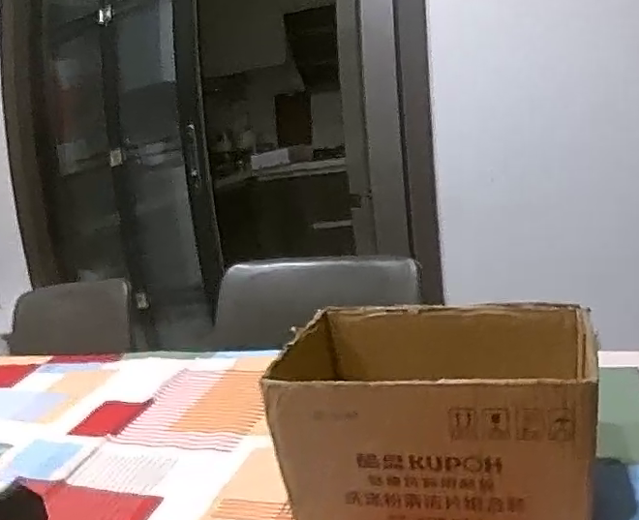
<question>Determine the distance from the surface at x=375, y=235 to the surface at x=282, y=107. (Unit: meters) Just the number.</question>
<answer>2.524</answer>
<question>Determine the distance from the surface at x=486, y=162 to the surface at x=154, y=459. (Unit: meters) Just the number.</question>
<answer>1.094</answer>
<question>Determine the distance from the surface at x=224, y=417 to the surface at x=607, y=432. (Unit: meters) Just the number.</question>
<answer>0.441</answer>
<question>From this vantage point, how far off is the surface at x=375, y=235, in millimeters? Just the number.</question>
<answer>1847</answer>
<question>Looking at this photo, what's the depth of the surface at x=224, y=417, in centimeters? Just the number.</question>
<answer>70.2</answer>
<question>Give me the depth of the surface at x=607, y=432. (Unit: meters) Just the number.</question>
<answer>0.515</answer>
